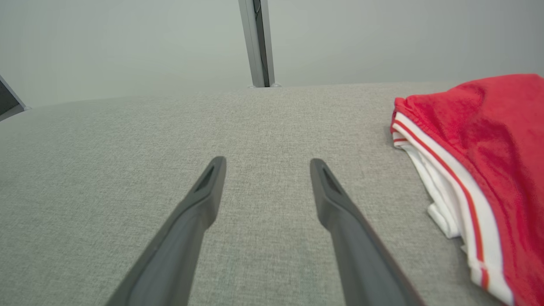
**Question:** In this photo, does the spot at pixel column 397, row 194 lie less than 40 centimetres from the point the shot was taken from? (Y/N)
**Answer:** Y

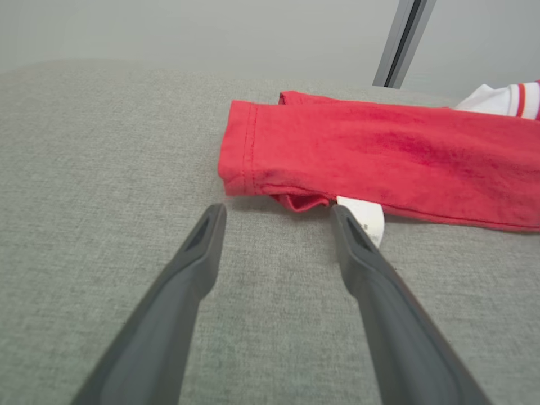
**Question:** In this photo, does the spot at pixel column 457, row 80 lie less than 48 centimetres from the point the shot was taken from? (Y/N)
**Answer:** N

